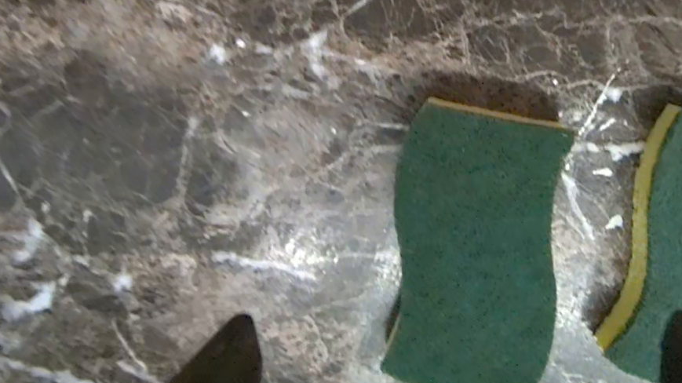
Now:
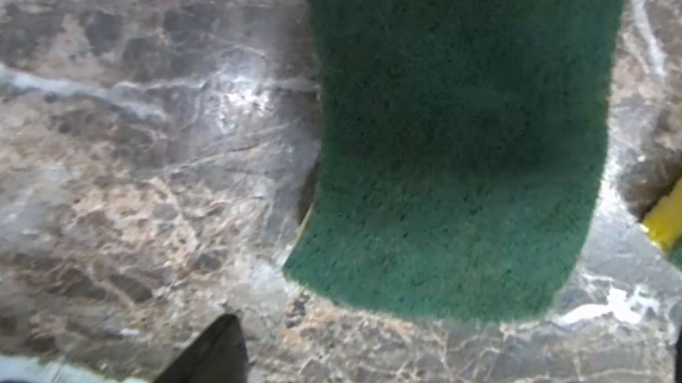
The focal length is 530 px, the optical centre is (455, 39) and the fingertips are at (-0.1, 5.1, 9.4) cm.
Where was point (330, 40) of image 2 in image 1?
[406, 236]
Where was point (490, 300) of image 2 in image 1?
out of view
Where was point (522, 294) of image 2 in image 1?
[517, 379]
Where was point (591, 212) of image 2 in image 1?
[553, 325]
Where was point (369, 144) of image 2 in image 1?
[426, 290]
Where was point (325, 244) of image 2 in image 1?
[404, 348]
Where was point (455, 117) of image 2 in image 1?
[470, 273]
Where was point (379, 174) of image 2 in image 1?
[432, 306]
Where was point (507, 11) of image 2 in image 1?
[492, 217]
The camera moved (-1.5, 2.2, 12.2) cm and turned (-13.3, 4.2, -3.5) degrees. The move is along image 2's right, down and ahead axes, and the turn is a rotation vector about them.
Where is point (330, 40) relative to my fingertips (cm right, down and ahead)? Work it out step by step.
Match in image 1: (406, 236)
Lens distortion: small, but non-square pixels can throw off triangulation
Depth by eye ≈ 11.0 cm
Right of the camera = (x − centre x) × depth / focal length = (330 − 455) × 11.0 / 530 = -2.6 cm
Down from the camera = (y − centre y) × depth / focal length = (40 − 39) × 11.0 / 530 = 0.0 cm
From the fingertips = (right, down, depth) − fingertips = (-2.6, 0.0, 11.0) − (-0.1, 5.1, 9.4) = (-2.5, -5.1, 1.6) cm
Is that point where the fingertips would close? no
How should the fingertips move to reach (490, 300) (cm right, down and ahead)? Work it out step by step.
Match in image 1: out of view, so can't triangulate
Depth by eye ≈ 13.2 cm
Right of the camera ≈ 0.9 cm
Down from the camera ≈ 6.1 cm
From the fingertips = (right, down, depth) − fingertips = (0.9, 6.1, 13.2) − (-0.1, 5.1, 9.4) = (1.0, 1.0, 3.8) cm
Is that point where the fingertips would close? no
